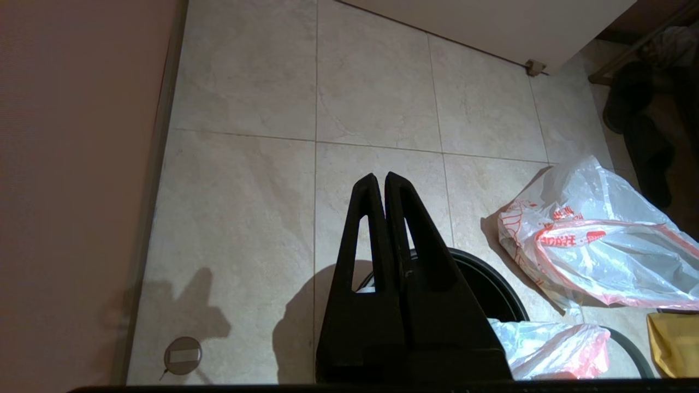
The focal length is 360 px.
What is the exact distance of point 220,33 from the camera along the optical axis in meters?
0.850

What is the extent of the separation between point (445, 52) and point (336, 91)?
357 mm

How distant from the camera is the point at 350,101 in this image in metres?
0.866

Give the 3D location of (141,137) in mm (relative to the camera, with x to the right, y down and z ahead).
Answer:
(-358, -110, 615)

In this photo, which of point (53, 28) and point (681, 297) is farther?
point (681, 297)

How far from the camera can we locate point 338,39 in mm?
928

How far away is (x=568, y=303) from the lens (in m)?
0.742

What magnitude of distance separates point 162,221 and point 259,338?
283mm

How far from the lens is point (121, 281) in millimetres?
550

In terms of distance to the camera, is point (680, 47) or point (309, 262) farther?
point (680, 47)

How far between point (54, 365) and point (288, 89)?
0.656 metres

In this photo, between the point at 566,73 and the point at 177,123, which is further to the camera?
the point at 566,73

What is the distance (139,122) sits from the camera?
603mm

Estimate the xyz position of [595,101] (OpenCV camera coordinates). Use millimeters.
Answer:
(731, -294, 1045)

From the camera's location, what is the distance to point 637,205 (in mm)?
712

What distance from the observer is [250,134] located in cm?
77.7

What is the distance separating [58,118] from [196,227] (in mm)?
325

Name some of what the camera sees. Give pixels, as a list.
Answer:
- bin [491,278]
